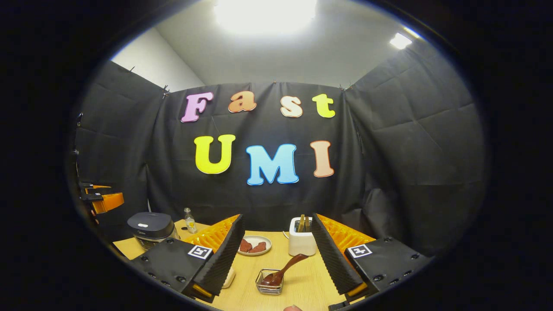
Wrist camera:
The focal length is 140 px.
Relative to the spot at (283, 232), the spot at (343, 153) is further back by 0.296 m.
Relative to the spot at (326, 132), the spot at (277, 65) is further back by 1.054 m.
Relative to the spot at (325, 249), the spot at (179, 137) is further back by 0.919 m.
